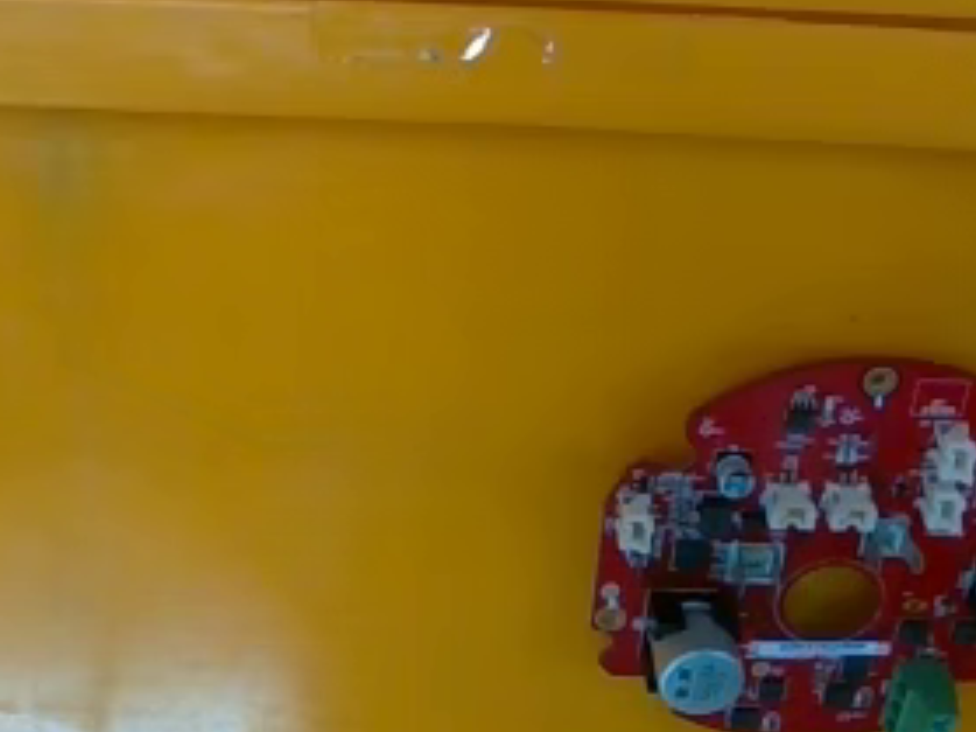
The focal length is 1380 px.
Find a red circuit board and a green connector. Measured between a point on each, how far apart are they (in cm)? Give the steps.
Red circuit board: pixel (711, 516), depth ≈ 25.4 cm
Green connector: pixel (921, 709), depth ≈ 26.6 cm
Offset across the image ≈ 5.9 cm
Depth offset = 26.6 - 25.4 = 1.2 cm
Total distance = √(offset across the image² + depth offset²) = √(5.9² + 1.2²) = 6.0 cm
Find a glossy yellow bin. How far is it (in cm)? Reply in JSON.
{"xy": [169, 19], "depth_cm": 17.2}
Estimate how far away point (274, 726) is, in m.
0.28
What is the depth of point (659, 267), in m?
0.25
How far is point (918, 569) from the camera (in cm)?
26.1
